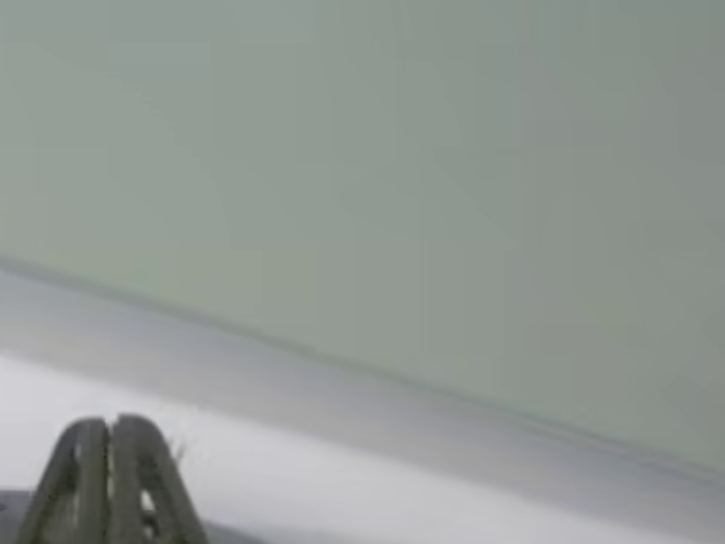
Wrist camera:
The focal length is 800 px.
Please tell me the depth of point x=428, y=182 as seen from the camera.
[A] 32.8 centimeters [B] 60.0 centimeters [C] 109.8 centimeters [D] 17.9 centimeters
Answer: [A]
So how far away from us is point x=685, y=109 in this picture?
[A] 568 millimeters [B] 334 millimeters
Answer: [B]
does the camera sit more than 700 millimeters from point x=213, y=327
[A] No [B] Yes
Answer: [A]
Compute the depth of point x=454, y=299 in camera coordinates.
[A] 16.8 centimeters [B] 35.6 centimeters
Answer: [B]
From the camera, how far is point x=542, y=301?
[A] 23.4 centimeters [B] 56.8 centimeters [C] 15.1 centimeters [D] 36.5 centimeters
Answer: [D]
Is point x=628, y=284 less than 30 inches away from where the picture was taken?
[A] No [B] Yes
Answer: [B]
